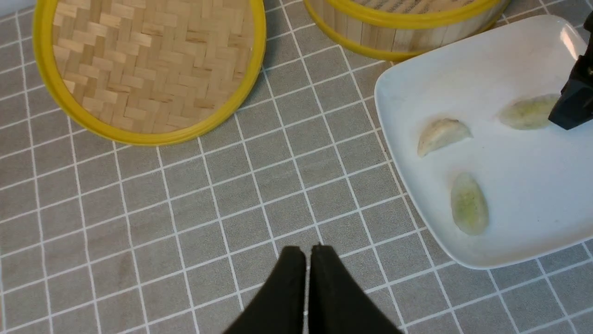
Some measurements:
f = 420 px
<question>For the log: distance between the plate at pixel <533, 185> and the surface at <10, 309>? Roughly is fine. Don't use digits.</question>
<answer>Five hundred forty-six millimetres</answer>
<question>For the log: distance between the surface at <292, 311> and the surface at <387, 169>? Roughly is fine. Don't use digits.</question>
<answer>Three hundred seventy-five millimetres</answer>
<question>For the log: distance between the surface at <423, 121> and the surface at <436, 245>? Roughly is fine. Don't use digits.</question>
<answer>One hundred thirty-two millimetres</answer>
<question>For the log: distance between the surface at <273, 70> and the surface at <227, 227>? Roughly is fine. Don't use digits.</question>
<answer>One hundred ninety-one millimetres</answer>
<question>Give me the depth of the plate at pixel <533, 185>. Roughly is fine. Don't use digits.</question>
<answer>Four hundred twenty millimetres</answer>
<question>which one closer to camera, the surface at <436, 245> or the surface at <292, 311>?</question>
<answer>The surface at <292, 311></answer>
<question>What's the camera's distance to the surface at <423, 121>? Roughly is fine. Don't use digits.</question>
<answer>Four hundred fifty millimetres</answer>
